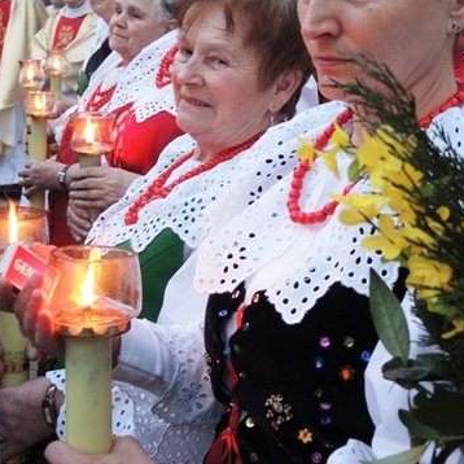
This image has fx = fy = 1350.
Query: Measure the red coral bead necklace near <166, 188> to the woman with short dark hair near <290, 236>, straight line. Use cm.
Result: 48.2 centimeters.
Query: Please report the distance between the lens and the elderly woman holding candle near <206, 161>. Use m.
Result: 1.816 meters.
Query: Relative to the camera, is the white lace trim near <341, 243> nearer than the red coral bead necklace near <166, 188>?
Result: Yep.
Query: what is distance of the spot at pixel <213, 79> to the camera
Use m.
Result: 1.758 meters.
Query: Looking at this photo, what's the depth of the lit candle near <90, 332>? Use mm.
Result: 1193 millimeters.
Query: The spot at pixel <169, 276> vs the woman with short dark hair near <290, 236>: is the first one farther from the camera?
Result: Yep.
